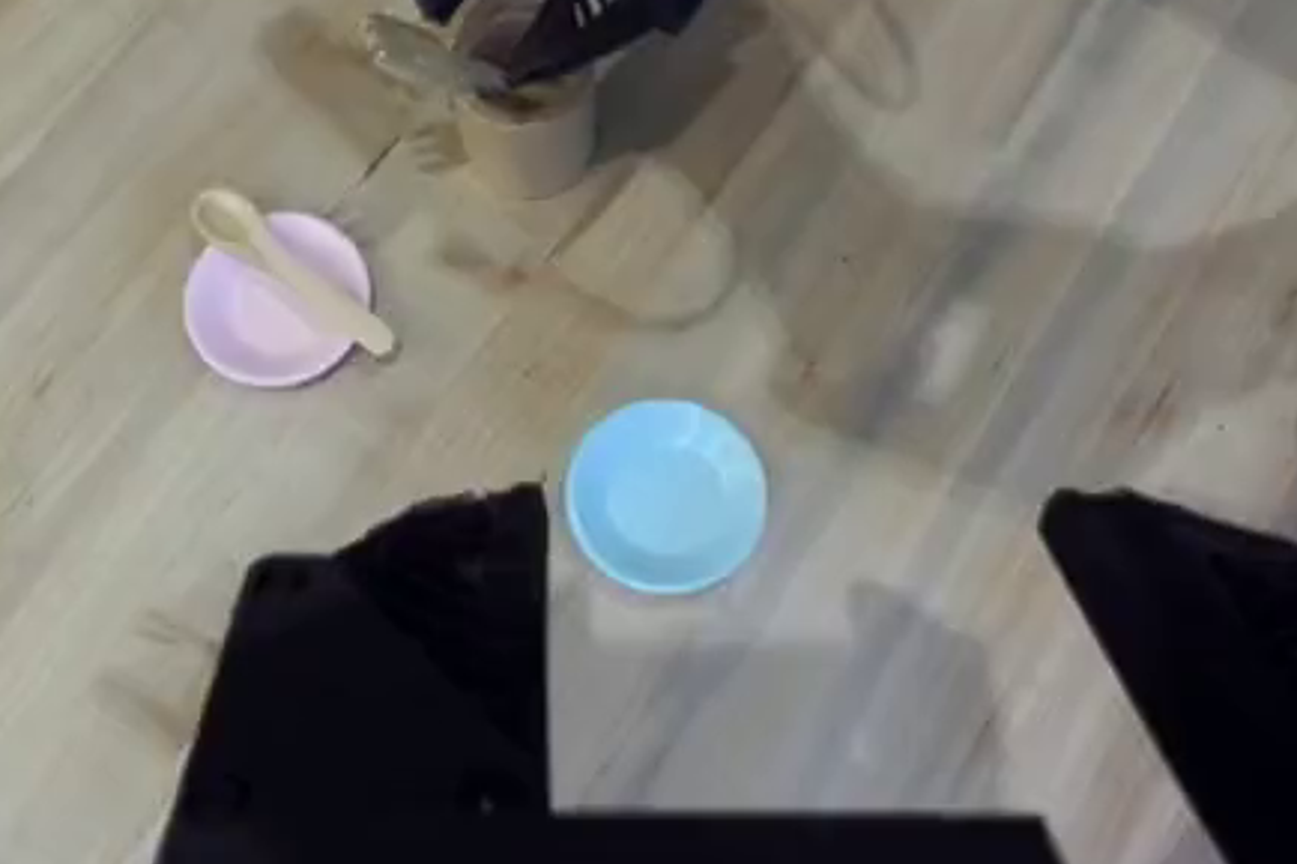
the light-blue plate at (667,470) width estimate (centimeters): 7.9
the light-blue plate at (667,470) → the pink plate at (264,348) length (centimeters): 17.8
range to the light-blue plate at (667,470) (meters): 0.439
